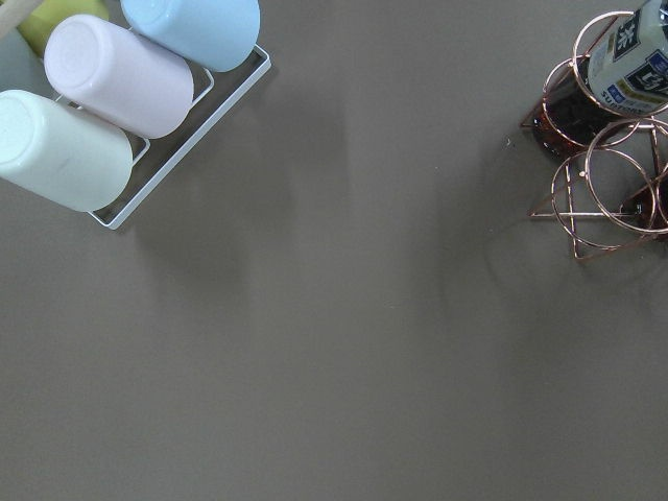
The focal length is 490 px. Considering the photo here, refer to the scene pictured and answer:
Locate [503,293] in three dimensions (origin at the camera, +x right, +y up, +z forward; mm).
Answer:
(156, -37, 448)

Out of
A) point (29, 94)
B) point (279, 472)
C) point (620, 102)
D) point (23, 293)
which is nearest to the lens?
point (29, 94)

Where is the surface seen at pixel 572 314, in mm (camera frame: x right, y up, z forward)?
(218, -56, 444)

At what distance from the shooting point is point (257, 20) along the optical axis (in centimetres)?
38.8

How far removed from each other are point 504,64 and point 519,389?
317mm

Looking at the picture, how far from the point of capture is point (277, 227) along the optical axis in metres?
0.463

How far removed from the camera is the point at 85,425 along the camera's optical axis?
43.3 cm

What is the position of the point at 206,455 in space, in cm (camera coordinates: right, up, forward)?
(-11.3, -17.8, 42.7)

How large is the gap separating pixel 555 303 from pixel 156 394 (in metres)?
0.373

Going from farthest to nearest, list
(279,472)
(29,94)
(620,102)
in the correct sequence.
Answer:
(279,472), (620,102), (29,94)

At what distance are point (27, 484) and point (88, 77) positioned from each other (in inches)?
13.94

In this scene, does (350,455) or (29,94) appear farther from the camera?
(350,455)

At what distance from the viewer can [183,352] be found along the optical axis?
1.456 ft

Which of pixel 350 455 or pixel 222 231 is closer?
pixel 350 455

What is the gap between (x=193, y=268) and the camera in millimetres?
458

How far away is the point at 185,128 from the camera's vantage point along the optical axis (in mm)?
478

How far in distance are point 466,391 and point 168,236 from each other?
1.019ft

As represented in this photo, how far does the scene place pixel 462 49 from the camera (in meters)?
0.492

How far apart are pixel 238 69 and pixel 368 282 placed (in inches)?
9.82

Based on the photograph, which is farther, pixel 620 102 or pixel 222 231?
pixel 222 231

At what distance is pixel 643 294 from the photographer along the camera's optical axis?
1.463ft

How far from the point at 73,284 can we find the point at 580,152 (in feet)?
1.584

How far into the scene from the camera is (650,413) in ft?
1.402
